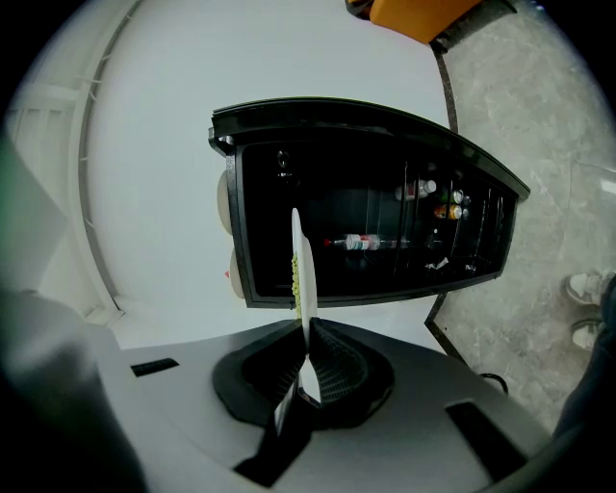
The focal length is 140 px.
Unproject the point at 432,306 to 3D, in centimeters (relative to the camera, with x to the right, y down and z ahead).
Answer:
(79.6, 38.4, 73.0)

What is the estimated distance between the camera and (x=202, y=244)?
0.63 metres

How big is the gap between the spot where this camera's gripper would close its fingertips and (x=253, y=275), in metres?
0.23

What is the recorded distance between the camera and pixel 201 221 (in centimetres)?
59.4

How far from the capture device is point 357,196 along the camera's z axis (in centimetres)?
54.6

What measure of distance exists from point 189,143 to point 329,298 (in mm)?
856

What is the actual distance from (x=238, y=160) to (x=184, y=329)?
1.19 m

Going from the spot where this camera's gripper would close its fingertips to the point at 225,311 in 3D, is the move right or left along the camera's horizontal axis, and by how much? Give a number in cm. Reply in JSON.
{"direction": "left", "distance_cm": 47.0}

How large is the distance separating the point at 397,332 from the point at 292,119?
45.03 inches

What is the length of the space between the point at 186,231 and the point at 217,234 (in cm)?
18.6

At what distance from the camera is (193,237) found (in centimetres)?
61.4

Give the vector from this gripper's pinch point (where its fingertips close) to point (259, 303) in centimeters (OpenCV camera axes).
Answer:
(-10.9, 8.1, 21.4)

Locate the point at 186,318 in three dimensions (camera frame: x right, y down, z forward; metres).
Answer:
(-0.814, 0.475, 0.742)

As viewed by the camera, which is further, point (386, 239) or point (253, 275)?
point (386, 239)

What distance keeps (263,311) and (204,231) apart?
1.674ft

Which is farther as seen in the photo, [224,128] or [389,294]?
[389,294]

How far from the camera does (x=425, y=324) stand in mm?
779

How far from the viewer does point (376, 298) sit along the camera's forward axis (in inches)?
12.96

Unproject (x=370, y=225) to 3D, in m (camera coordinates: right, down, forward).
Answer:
(0.256, -0.088, 0.578)

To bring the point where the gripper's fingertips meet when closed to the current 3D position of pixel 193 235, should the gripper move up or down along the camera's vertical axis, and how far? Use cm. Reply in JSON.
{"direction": "up", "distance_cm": 11.0}

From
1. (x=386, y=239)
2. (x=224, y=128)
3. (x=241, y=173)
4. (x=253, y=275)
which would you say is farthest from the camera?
(x=386, y=239)

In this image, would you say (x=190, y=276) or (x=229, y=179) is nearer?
(x=229, y=179)

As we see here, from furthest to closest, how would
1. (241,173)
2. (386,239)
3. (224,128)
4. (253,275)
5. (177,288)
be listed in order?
(177,288) → (386,239) → (253,275) → (241,173) → (224,128)

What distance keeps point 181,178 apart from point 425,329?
66.81 inches

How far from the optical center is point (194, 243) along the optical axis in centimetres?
62.3

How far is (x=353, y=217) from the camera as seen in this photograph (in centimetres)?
57.0

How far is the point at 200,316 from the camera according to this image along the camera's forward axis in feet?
2.42
